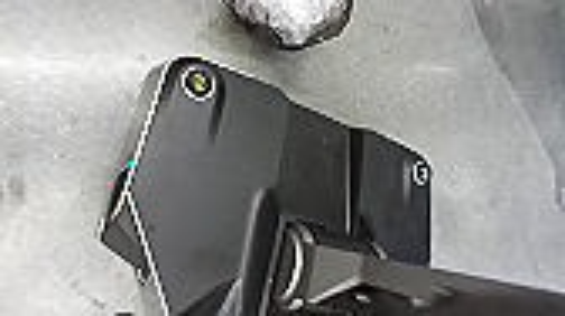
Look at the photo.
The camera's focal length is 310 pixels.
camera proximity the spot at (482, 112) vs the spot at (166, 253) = spot at (166, 253)
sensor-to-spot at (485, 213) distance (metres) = 1.36
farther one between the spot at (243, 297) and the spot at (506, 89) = spot at (506, 89)
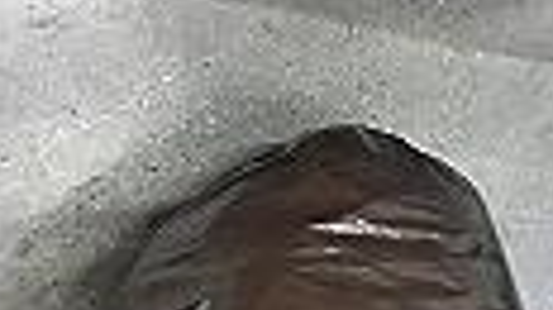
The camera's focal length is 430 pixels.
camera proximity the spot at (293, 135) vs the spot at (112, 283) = spot at (112, 283)
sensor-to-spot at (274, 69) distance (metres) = 0.40
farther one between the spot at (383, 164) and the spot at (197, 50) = spot at (197, 50)
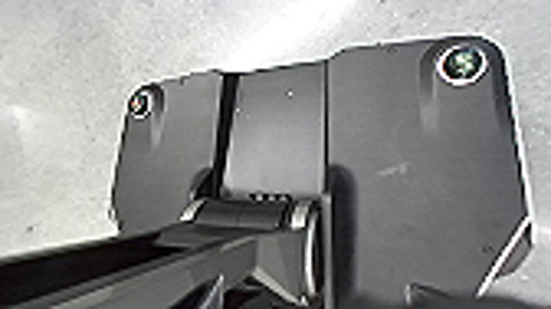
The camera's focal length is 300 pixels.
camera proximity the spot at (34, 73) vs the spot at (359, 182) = spot at (359, 182)
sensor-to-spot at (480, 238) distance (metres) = 0.35
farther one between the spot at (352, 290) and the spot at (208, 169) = spot at (208, 169)
